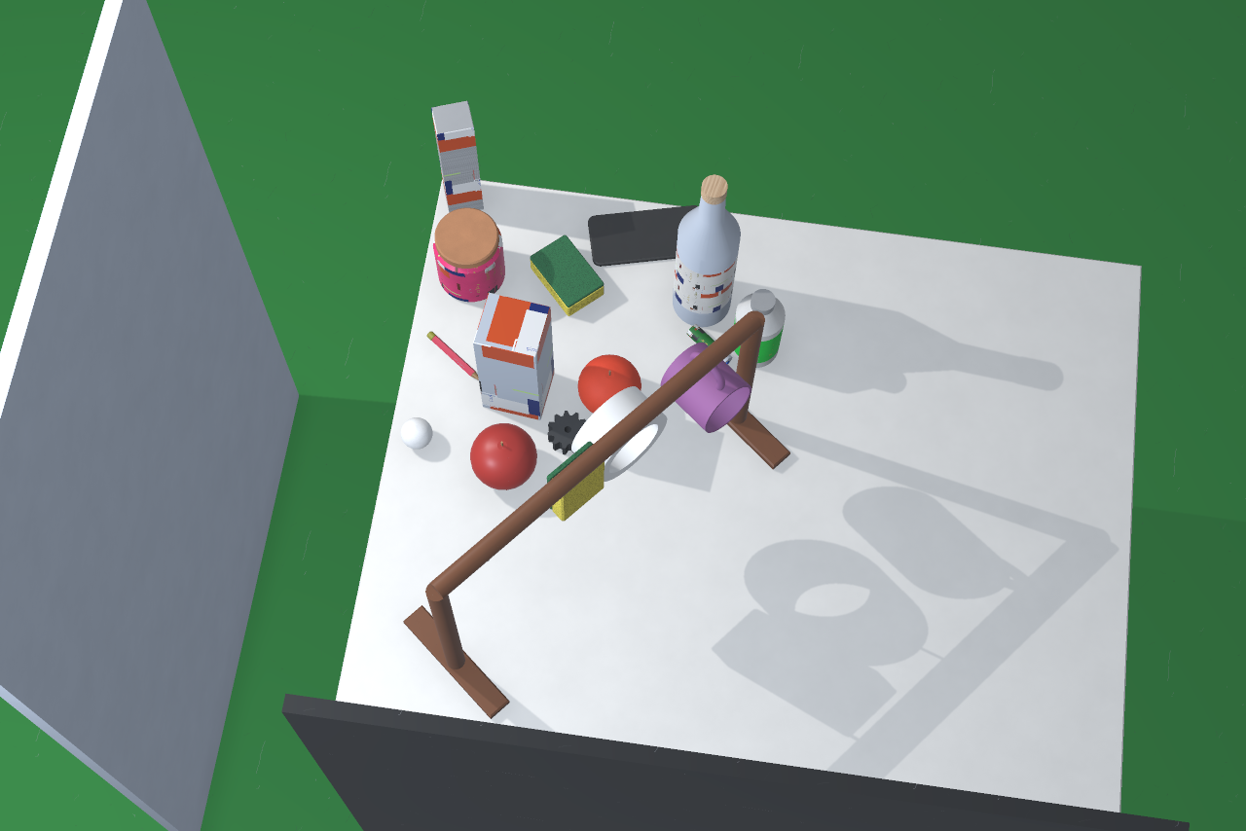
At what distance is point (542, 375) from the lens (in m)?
2.254

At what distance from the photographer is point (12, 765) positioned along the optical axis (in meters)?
3.057

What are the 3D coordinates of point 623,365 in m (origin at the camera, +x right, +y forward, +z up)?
(0.001, 2.293, 0.062)

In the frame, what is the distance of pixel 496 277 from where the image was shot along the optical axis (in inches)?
93.21

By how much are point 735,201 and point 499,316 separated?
1378mm

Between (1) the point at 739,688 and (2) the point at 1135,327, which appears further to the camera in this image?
(2) the point at 1135,327

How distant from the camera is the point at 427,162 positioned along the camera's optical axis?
350.1 centimetres

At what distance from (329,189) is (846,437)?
148.6cm

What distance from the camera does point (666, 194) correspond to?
3.480m

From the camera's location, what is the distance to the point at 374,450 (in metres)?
3.277

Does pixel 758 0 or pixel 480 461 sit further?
pixel 758 0

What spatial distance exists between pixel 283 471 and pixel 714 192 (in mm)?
1384

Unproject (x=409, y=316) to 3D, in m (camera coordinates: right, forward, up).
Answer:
(-0.391, 3.377, 0.181)

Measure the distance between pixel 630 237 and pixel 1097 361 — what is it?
24.61 inches

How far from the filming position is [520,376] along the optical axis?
2.219 metres

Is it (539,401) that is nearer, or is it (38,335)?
(38,335)

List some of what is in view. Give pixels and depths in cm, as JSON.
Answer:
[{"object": "bottle", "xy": [706, 258], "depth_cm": 221.4}, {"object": "phone", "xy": [636, 235], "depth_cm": 242.9}]

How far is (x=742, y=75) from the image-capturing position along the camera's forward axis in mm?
3581
